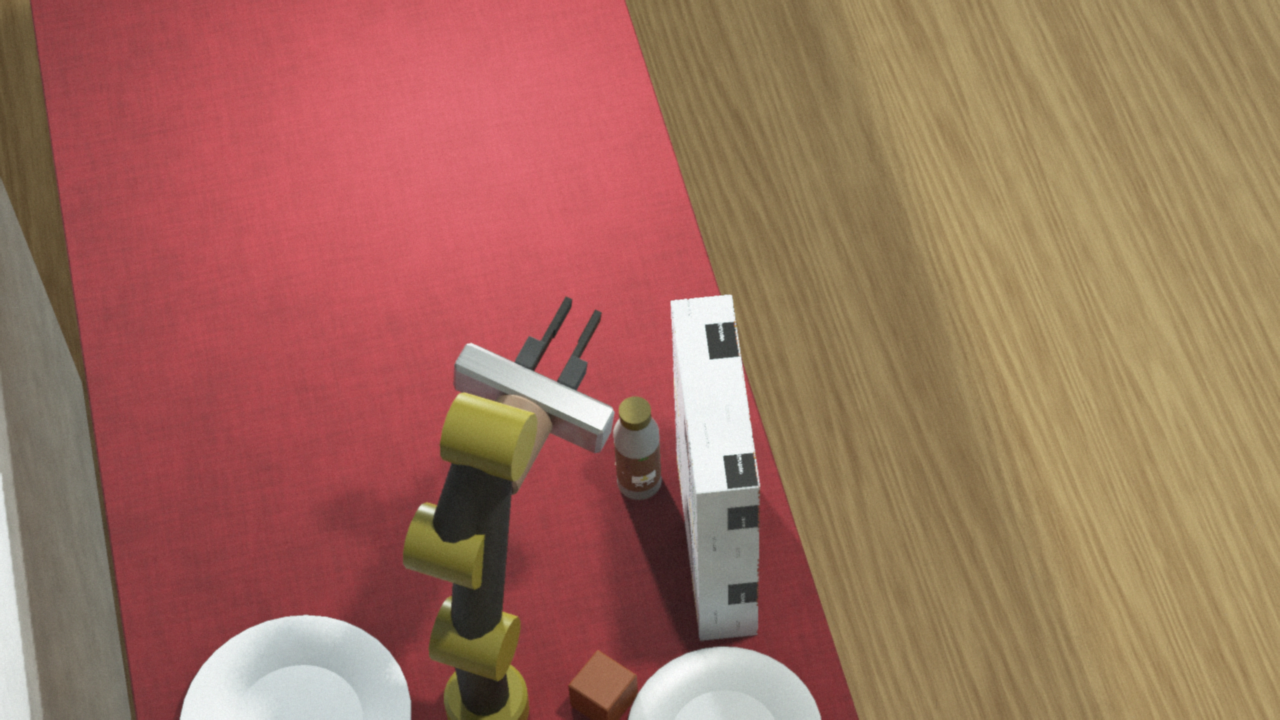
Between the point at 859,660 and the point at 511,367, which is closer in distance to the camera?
the point at 511,367

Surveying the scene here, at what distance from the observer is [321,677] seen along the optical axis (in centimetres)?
234.1

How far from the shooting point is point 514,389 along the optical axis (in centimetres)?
217.9

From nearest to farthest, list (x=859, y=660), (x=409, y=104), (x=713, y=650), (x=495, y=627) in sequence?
(x=495, y=627), (x=713, y=650), (x=409, y=104), (x=859, y=660)

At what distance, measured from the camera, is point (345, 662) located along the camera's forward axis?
2.344 meters

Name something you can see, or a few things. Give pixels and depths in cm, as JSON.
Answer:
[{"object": "box", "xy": [716, 467], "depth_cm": 214.3}]

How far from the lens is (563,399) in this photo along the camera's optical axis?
217.9 cm

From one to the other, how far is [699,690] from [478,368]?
1.243ft

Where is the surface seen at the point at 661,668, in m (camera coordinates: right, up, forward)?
(0.020, -0.284, 2.322)

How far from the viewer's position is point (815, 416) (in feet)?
11.261

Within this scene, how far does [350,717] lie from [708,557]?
0.373m

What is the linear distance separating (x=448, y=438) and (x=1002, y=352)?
1580mm

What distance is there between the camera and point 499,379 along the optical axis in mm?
2183

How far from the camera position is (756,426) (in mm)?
2483

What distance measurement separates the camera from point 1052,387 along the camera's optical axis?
135.67 inches

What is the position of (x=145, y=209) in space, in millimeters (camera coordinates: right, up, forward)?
(-520, 158, 2656)

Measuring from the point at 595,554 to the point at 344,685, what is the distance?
0.268 meters

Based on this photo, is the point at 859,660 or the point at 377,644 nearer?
the point at 377,644
